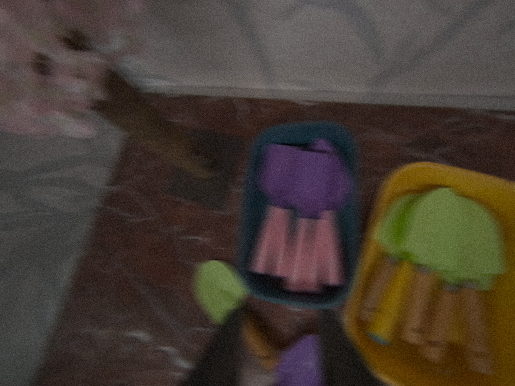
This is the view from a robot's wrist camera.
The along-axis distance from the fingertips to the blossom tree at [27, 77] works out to 10.0 cm.
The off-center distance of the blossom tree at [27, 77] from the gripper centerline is 17.1 cm left.
